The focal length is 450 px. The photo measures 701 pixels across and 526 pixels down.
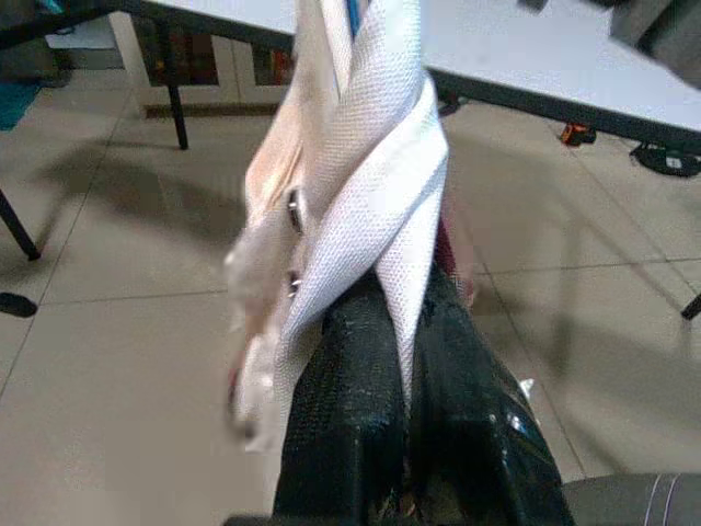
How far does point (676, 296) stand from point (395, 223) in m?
1.35

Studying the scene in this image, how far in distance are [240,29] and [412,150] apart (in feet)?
1.30

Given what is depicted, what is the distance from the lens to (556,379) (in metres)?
0.94

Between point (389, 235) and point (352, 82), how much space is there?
0.03m

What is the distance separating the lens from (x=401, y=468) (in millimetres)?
61

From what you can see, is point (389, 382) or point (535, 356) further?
point (535, 356)

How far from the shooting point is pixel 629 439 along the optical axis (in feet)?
2.85

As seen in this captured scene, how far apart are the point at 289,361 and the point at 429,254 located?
0.03 m

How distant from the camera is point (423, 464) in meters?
0.06

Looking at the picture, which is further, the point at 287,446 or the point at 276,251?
the point at 276,251

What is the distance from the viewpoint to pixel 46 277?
1.02 meters

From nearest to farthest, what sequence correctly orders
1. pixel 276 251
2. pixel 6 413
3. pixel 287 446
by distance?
1. pixel 287 446
2. pixel 276 251
3. pixel 6 413

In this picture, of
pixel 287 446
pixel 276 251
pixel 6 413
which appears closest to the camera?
pixel 287 446

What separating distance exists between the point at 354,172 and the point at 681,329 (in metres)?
1.28

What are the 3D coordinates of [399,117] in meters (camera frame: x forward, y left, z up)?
(0.072, -0.007, 0.024)

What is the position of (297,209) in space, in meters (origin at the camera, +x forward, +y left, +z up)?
(0.097, 0.012, 0.012)

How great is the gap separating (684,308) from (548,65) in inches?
40.68

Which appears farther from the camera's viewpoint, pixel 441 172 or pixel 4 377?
pixel 4 377

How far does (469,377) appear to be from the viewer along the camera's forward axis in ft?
0.19

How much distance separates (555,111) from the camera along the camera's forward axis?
0.35m

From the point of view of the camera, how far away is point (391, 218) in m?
0.07

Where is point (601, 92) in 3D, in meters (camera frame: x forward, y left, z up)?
(0.340, -0.192, 0.135)

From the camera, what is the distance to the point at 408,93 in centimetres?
7.1
